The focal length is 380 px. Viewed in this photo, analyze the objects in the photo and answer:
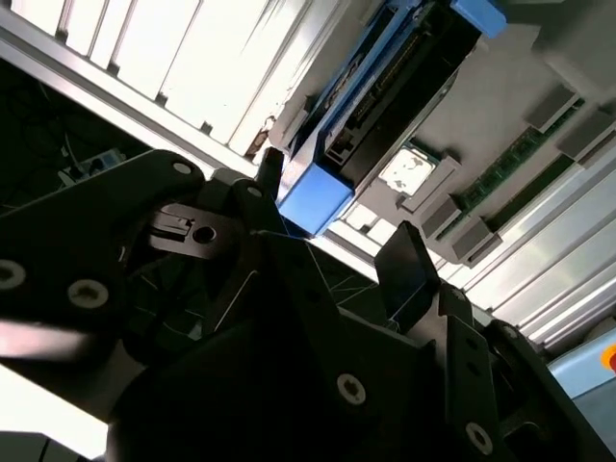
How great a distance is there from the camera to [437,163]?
28.7 cm

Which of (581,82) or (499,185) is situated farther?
(499,185)

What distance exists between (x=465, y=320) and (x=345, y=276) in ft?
4.371

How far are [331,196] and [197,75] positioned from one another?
0.627 feet

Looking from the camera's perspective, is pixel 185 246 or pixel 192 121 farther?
pixel 192 121

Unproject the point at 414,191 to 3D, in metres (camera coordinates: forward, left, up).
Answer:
(0.298, -0.084, 0.030)

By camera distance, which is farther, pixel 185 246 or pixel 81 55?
pixel 81 55

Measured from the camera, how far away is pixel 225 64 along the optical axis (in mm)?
278

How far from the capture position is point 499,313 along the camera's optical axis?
0.382 meters

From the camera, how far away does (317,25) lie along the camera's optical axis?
0.261 meters

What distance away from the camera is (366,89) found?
138 millimetres

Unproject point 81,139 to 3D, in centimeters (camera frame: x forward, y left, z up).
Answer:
(118.8, 71.0, 28.4)

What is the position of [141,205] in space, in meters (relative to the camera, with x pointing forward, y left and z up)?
(0.084, 0.037, 0.005)

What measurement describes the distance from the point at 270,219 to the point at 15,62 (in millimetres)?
301

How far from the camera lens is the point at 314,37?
0.869ft

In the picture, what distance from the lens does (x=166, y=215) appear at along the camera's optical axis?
9.8cm

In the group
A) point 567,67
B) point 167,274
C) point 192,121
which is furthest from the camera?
point 167,274

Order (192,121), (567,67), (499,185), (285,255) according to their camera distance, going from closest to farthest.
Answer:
1. (285,255)
2. (567,67)
3. (499,185)
4. (192,121)

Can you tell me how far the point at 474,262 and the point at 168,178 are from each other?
283 millimetres

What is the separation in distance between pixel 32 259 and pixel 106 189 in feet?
0.084

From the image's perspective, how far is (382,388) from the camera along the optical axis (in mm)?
77

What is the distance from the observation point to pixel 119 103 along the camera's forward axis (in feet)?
0.980
